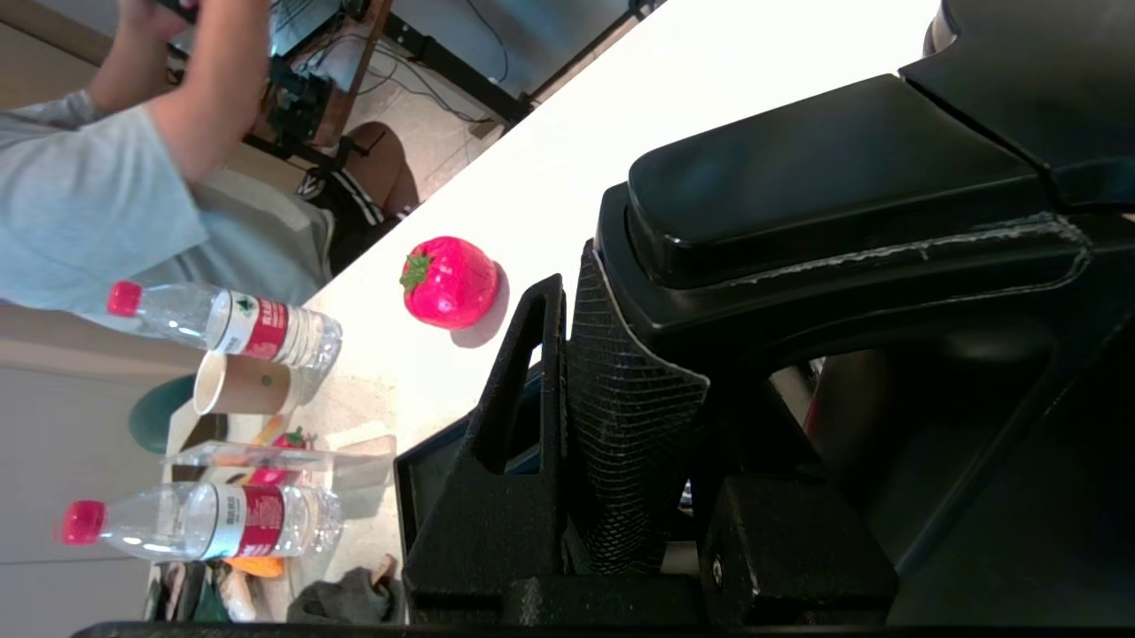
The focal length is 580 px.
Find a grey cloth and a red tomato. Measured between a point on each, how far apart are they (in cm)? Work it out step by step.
Grey cloth: at (332, 603), depth: about 48.2 cm
Red tomato: at (447, 280), depth: about 44.3 cm
Offset in the image plane: about 29.1 cm
Depth offset = 48.2 - 44.3 = 3.9 cm
Straight-line distance = sqrt(offset in the image plane^2 + depth offset^2) = sqrt(29.1^2 + 3.9^2) = 29.4 cm
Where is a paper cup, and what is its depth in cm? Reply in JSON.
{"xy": [242, 386], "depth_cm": 63.0}
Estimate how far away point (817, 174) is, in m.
0.077
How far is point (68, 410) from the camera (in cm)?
168.0
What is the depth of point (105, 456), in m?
1.699
